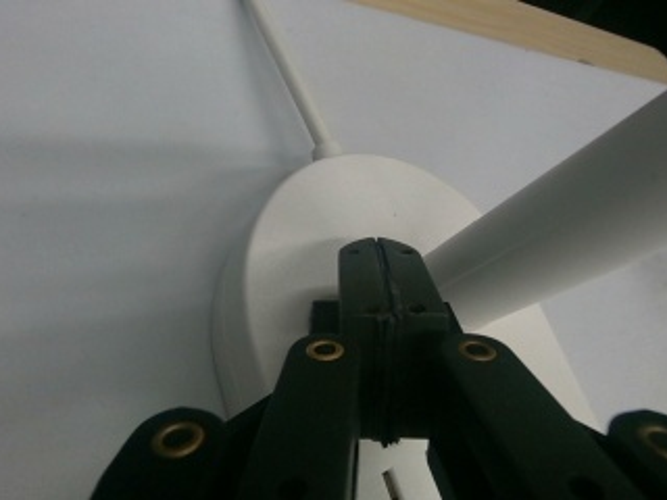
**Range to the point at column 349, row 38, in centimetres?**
21.5 centimetres

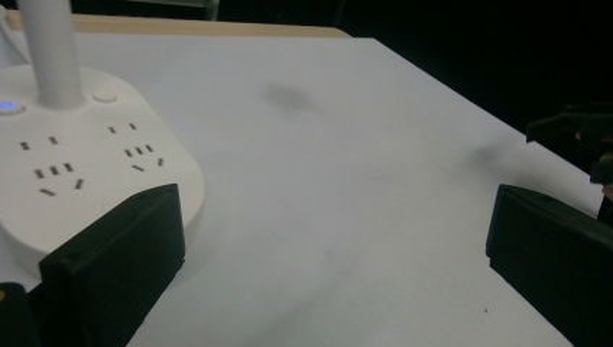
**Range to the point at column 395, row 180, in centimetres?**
32.4 centimetres

